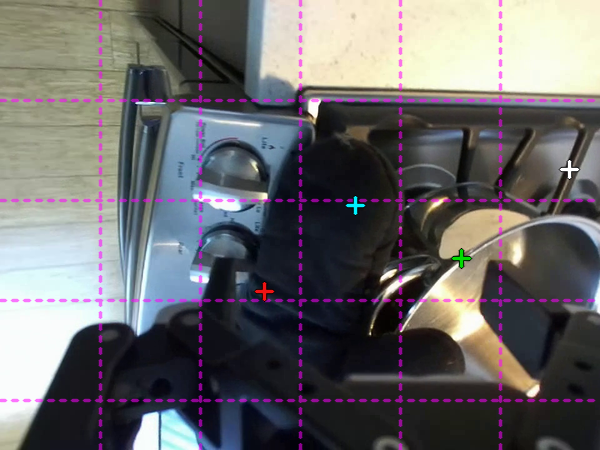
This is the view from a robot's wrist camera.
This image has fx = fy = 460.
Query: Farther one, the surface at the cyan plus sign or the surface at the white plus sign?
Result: the surface at the white plus sign
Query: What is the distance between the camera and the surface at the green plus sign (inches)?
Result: approximately 12.1 in
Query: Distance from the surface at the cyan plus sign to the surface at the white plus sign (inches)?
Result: approximately 11.0 in
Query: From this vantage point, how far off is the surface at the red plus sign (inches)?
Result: approximately 13.9 in
